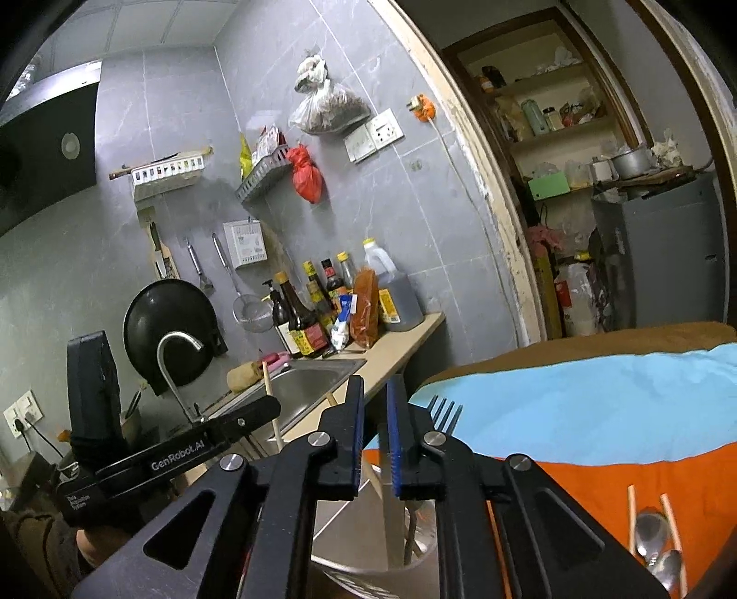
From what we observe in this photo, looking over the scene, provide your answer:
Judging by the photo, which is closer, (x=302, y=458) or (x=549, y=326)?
(x=302, y=458)

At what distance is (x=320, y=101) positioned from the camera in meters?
0.570

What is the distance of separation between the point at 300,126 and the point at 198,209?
1.500 ft

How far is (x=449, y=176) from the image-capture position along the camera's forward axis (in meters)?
0.585

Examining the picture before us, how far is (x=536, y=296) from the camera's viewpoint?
0.612 metres

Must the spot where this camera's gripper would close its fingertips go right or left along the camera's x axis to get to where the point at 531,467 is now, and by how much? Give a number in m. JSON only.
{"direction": "right", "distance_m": 0.044}

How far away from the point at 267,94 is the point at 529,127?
4.975ft

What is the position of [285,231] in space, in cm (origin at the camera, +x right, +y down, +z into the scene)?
(-31.5, -29.5, 99.2)

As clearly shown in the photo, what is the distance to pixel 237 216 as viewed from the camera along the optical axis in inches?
35.62

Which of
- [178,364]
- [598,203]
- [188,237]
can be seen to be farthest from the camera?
[598,203]

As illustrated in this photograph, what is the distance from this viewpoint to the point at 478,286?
0.661m

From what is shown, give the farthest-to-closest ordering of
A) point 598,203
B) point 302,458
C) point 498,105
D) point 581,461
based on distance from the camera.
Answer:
point 498,105
point 598,203
point 581,461
point 302,458

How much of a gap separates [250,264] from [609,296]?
1.690 m

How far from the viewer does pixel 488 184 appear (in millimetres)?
551

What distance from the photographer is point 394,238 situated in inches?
29.28

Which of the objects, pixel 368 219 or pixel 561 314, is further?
pixel 561 314

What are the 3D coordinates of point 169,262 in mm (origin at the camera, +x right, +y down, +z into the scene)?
(-617, -149, 699)

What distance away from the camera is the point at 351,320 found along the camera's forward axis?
30.16 inches

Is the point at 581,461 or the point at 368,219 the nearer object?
the point at 581,461

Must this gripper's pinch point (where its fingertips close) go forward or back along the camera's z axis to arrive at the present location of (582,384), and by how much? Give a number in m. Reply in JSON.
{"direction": "forward", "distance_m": 0.125}

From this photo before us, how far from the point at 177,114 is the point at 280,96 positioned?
0.446 meters

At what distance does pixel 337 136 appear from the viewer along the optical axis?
694mm

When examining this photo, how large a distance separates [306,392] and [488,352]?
1.692ft

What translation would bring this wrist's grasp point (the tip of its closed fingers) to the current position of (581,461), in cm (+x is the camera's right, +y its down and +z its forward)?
(19.6, 10.4, 5.1)

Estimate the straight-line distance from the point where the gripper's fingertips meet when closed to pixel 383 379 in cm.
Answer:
42.8

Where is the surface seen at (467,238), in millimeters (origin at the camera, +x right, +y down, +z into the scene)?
(229, -170, 629)

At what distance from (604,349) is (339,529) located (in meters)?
0.364
